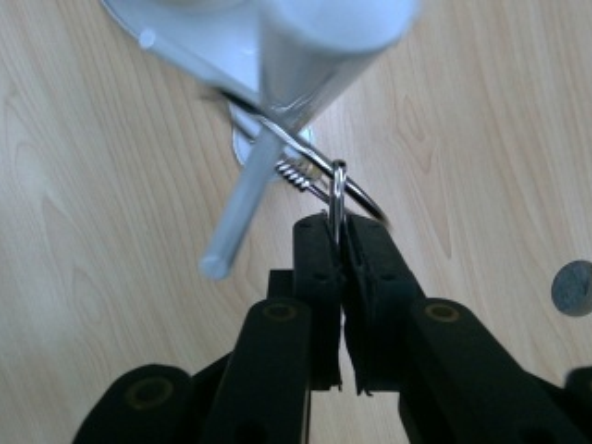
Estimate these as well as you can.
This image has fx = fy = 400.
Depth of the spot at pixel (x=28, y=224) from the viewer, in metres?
0.29 metres
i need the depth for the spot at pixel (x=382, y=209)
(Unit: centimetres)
32 centimetres
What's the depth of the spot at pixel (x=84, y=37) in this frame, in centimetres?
28 centimetres
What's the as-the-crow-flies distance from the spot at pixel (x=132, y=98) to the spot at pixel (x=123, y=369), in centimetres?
20 centimetres
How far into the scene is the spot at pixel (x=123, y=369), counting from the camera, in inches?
12 inches
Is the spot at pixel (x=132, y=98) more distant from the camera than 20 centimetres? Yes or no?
yes
